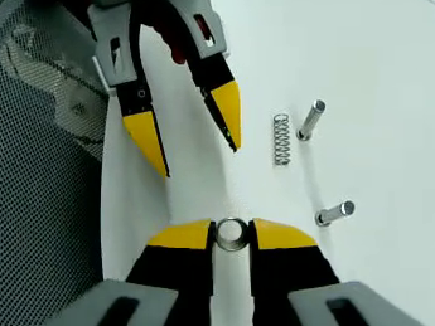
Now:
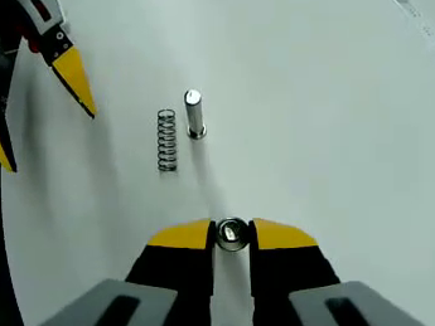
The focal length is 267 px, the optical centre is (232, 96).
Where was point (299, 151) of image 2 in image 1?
[380, 159]
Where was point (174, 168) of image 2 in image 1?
[287, 162]
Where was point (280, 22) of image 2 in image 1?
[365, 51]
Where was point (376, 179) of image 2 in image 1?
[432, 187]
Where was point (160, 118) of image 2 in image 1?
[276, 121]
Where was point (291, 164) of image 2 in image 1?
[374, 168]
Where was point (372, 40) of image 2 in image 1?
[434, 75]
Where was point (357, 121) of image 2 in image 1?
[421, 140]
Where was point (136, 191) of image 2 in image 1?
[253, 181]
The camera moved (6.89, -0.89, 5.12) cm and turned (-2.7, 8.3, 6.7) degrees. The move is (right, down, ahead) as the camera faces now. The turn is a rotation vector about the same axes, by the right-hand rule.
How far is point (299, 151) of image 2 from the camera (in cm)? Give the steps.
In image 1: (380, 159)
Lens distortion: too large to triangulate
Depth by eye ≈ 22.2 cm
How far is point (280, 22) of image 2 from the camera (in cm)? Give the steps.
In image 1: (365, 51)
Lens distortion: too large to triangulate
Depth by eye ≈ 30.5 cm
